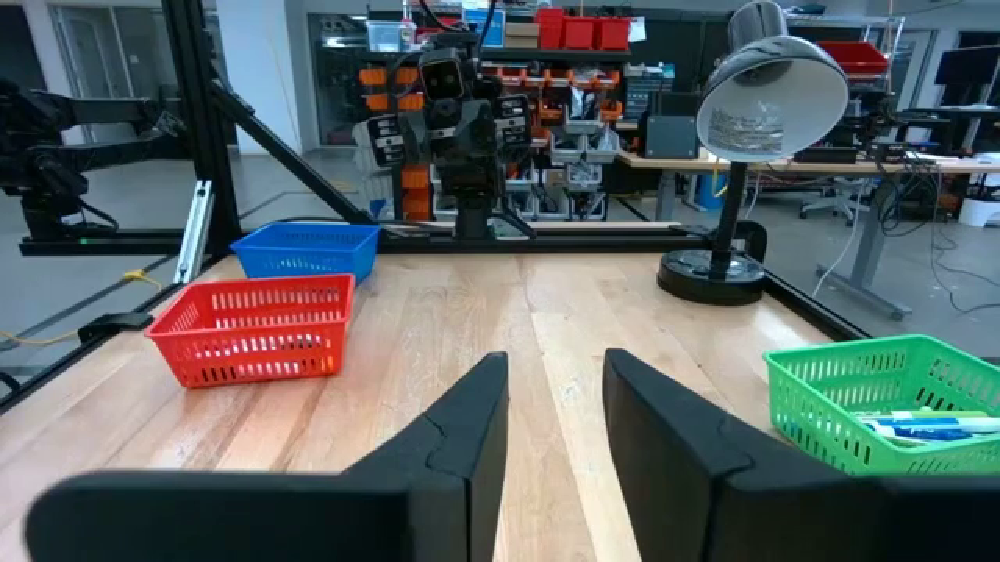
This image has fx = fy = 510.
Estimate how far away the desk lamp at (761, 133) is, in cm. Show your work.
Actual size ≈ 28.5 cm
Edges: (700, 301), (797, 37)
Apparent size = sqrt((797 - 700)^2 + (301 - 37)^2) = 281 px
Depth = focal length * actual size / apparent size = 510 * 28.5 / 281 = 51.7 cm
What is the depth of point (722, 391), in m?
0.42
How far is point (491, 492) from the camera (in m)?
0.07
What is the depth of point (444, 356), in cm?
46.9
